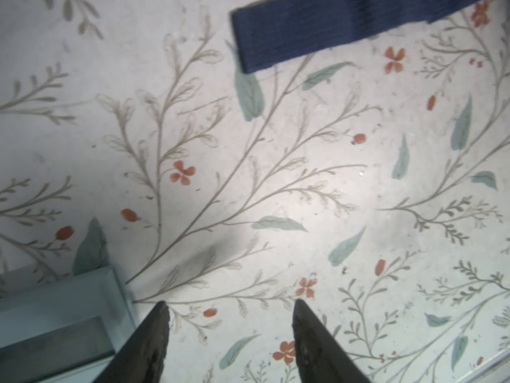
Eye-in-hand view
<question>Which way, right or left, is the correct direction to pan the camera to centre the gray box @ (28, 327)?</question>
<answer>left</answer>
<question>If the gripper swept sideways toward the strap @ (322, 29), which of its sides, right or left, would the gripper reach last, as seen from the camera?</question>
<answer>right</answer>
